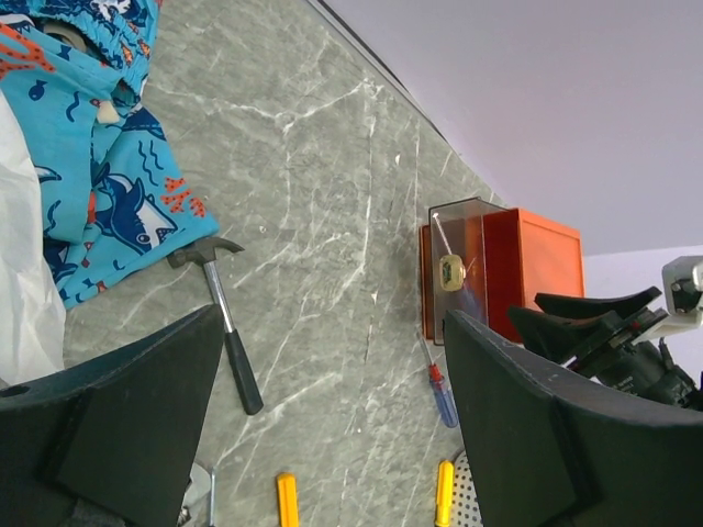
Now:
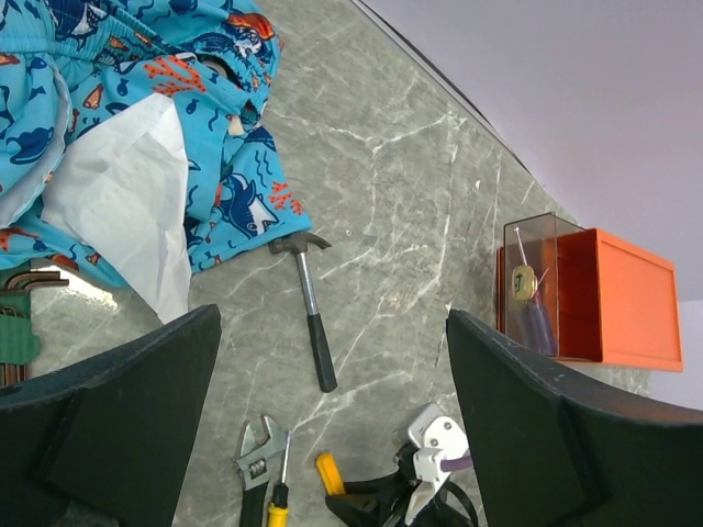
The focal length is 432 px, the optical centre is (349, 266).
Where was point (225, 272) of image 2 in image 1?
[114, 298]
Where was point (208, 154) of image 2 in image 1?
[70, 156]
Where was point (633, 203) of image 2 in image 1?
[542, 171]
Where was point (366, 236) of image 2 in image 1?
[283, 231]
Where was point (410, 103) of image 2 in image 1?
[322, 70]
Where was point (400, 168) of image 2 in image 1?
[315, 148]
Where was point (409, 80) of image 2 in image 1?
[319, 43]
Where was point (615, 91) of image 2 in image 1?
[533, 61]
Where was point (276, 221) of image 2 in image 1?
[174, 228]
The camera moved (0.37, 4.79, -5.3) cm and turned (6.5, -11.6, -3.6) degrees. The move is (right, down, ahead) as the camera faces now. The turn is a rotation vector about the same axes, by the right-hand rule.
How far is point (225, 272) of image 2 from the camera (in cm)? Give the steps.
In image 1: (114, 298)
Lens distortion: small
Corrected for the turn = (114, 298) rotated by (-6.5, 11.6, 3.6) degrees = (212, 332)
Disparity in y = 332 - 272 = 60 px
Pixels from centre = 332 - 266 = 66 px
Depth = (focal length * move down - pixels from centre * move ahead) / disparity = (432 * 4.79 - 66 * (-5.3)) / 60 = (2069.28 - (-349.8)) / 60 = 2419.08 / 60 = 40.3 cm
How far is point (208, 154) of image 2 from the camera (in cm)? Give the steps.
In image 1: (70, 156)
Lens distortion: small
Corrected for the turn = (70, 156) rotated by (-6.5, 11.6, 3.6) degrees = (190, 202)
Disparity in y = 202 - 154 = 48 px
Pixels from centre = 202 - 266 = -64 px
Depth = (focal length * move down - pixels from centre * move ahead) / disparity = (432 * 4.79 - (-64) * (-5.3)) / 48 = (2069.28 - 339.2) / 48 = 1730.08 / 48 = 36.0 cm
